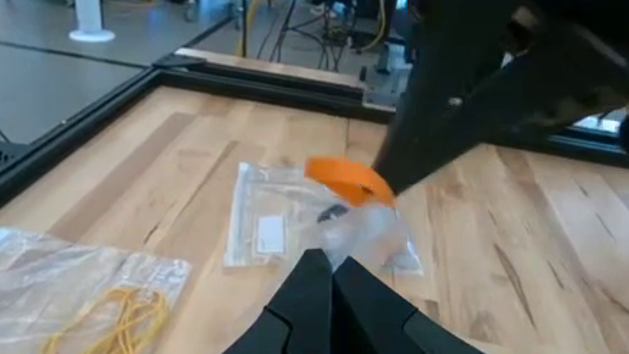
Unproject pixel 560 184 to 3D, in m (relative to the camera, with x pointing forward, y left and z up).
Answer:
(0.547, -0.279, -0.009)

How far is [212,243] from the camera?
0.368 metres

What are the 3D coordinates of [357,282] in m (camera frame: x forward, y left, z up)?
(0.087, -0.008, -0.020)

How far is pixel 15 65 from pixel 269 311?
10.011 feet

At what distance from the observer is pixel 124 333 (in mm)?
279

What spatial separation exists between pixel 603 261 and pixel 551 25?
1.171 feet

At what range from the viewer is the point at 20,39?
2.915m

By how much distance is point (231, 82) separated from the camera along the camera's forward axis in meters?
0.638

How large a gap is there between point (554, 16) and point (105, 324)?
0.283m

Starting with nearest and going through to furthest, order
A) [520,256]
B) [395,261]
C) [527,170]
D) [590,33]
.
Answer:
[590,33]
[395,261]
[520,256]
[527,170]

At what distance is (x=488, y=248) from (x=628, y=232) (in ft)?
0.558

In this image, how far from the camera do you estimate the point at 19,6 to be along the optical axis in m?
3.562

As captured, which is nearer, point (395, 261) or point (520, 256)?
point (395, 261)

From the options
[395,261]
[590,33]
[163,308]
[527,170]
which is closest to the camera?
[590,33]

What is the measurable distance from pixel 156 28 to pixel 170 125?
3.325m

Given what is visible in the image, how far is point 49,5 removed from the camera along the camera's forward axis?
3.713 m

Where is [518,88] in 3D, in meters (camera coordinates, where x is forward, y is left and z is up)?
(0.148, -0.062, 0.027)

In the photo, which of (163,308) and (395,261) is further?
(395,261)

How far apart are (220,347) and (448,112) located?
20.9 centimetres

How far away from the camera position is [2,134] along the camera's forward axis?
1.887 m

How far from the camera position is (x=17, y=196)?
15.00 inches

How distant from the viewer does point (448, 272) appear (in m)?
0.383
